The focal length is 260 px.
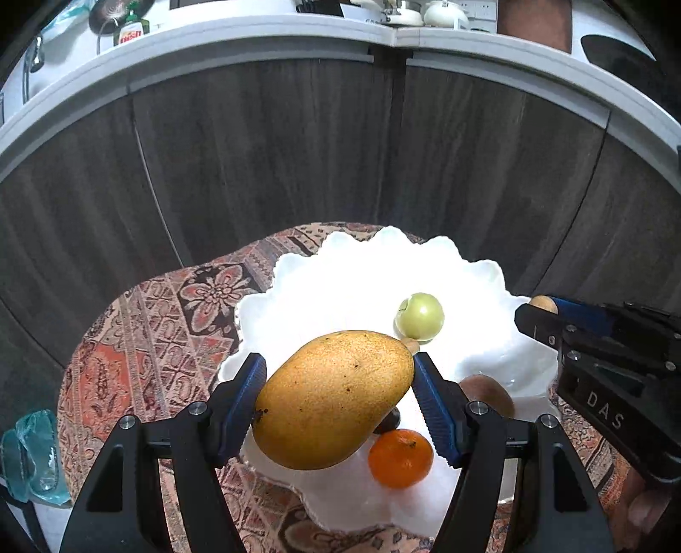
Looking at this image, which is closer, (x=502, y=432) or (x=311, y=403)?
(x=502, y=432)

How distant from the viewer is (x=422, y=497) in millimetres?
138

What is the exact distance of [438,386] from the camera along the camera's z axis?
0.281ft

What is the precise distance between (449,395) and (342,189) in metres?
0.489

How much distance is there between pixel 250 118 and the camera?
31.1 centimetres

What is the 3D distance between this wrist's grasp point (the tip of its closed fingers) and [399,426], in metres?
0.118

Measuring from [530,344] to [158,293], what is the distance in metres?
0.441

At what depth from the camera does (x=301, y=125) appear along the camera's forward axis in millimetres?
366

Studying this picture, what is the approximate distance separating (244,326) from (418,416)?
0.548ft

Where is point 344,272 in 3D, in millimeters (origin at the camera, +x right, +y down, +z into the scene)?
(8, -17, 275)

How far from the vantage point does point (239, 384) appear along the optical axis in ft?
0.281

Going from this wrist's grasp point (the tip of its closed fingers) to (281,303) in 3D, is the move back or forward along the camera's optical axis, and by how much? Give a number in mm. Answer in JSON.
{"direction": "forward", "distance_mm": 105}

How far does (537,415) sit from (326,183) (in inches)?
18.98

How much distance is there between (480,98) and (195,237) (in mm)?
502

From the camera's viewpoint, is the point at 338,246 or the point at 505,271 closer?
the point at 338,246

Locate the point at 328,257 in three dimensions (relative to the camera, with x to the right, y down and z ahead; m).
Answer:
(-0.009, -0.031, 0.268)

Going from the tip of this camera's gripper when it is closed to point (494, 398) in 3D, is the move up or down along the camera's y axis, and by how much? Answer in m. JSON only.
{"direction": "down", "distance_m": 0.049}

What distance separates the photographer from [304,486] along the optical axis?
5.02 inches

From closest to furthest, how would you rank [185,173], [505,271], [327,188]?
[185,173], [505,271], [327,188]

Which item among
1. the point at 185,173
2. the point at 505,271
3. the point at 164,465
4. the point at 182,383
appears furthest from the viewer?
the point at 505,271

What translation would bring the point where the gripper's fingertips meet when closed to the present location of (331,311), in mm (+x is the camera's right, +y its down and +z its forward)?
(-6, -12, 136)

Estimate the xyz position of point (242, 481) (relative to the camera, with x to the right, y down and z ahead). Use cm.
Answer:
(-7.8, 15.9, 16.2)

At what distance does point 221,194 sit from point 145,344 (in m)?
0.253

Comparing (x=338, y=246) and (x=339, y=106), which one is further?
(x=339, y=106)

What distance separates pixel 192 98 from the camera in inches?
9.54

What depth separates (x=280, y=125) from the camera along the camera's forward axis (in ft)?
1.137

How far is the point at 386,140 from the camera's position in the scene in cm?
47.0
